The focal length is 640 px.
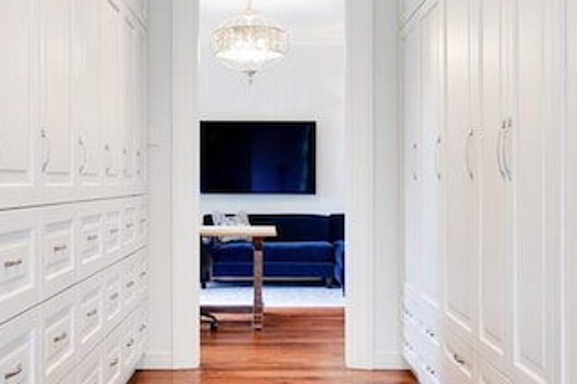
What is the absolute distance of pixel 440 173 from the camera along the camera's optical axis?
9.25ft

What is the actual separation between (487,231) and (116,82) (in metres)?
1.73

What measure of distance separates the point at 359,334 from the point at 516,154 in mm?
2041

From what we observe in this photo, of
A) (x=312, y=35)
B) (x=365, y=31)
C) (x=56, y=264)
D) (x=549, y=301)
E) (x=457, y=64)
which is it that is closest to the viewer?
(x=549, y=301)

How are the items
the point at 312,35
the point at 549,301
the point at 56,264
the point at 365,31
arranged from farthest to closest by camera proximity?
the point at 312,35 → the point at 365,31 → the point at 56,264 → the point at 549,301

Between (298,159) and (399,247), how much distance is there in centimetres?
394

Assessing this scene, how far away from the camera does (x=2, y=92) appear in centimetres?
164

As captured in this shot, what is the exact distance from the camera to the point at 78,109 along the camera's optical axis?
2301 mm

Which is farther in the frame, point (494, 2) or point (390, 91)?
point (390, 91)

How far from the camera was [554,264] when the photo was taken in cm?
171

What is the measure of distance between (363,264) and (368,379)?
0.63m

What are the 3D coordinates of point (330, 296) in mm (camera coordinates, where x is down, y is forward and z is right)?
(1045, 6524, 422)

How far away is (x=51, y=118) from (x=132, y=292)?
144cm

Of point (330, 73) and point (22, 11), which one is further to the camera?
point (330, 73)

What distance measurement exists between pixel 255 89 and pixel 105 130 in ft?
16.5

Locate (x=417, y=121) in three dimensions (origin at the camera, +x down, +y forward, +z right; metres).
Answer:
(-0.36, 3.28, 0.66)

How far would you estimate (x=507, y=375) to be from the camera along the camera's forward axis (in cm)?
205

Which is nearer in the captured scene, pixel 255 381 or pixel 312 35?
pixel 255 381

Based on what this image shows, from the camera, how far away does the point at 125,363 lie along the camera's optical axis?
311cm

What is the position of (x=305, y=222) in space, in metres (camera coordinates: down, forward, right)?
(0.35, 7.47, 0.19)

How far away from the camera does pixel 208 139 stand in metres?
7.54

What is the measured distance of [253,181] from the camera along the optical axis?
7559 millimetres

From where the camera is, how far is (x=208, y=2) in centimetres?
607
